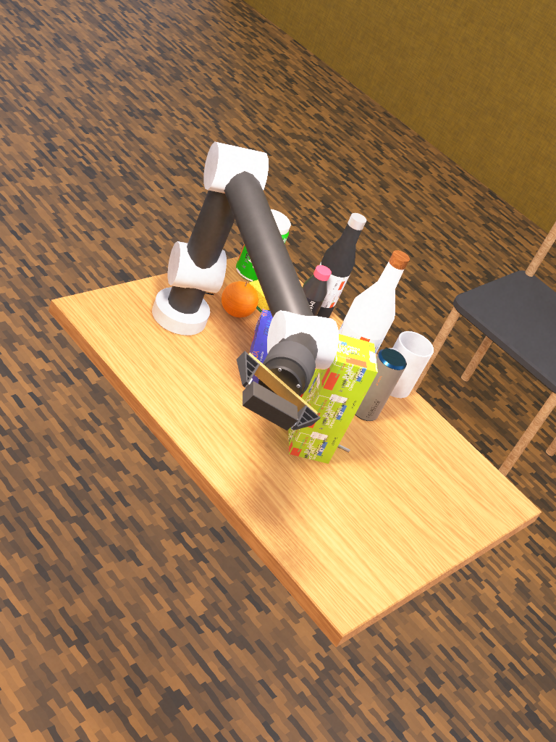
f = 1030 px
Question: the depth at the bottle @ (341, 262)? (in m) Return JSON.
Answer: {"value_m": 1.91}

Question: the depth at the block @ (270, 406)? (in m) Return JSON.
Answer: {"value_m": 1.34}

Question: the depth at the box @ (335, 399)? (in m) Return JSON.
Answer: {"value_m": 1.62}

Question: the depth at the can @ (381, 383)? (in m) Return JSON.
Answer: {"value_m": 1.77}

